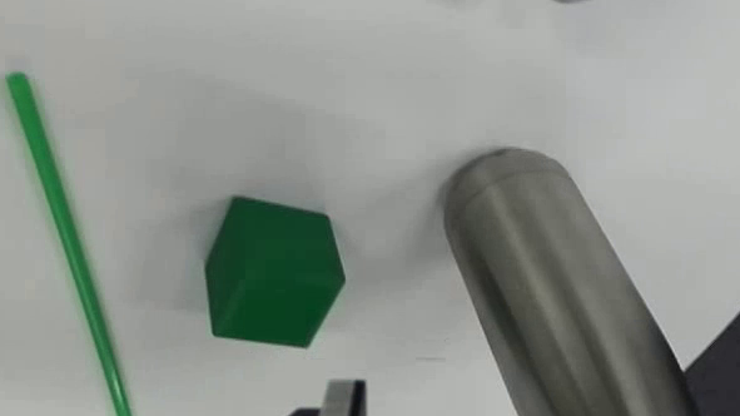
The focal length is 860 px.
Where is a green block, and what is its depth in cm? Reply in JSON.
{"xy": [272, 271], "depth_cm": 38.2}
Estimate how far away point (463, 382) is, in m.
0.560
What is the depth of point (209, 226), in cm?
41.7
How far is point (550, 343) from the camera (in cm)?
33.7
